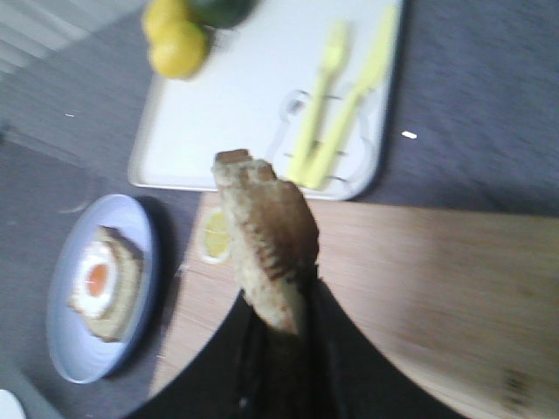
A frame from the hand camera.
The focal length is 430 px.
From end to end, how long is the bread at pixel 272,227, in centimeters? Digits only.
5
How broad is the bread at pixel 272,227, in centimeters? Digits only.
2
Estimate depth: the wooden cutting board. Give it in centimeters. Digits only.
25
